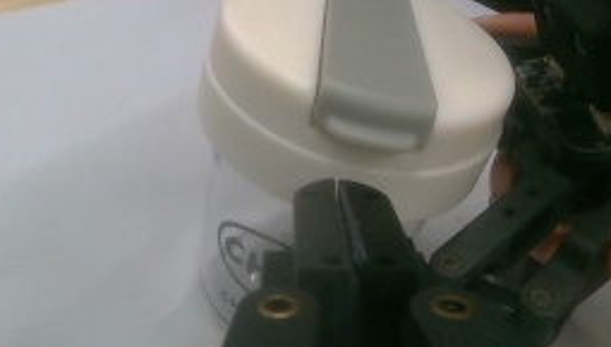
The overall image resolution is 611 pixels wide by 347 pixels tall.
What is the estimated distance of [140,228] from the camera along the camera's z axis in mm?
219

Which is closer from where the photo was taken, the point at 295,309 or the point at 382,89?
the point at 295,309

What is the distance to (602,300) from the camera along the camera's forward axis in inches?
10.00

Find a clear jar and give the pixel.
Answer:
(240, 252)

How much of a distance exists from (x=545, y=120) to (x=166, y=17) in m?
0.283

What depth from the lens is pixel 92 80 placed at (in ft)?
0.948

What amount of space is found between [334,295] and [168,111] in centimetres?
22.7

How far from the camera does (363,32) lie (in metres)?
0.128

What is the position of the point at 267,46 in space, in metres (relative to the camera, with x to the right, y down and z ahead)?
(-0.009, -0.029, 0.121)

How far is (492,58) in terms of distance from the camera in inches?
5.63

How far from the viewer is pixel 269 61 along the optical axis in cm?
11.7

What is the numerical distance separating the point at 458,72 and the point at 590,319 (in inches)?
6.76

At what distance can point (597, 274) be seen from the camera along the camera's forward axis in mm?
130

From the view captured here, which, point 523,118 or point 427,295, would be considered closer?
point 427,295

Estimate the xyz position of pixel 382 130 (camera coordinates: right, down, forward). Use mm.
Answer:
(16, -9, 114)

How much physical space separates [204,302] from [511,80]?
13.4cm

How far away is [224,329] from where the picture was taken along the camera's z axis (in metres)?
0.194

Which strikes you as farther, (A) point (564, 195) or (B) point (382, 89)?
(A) point (564, 195)
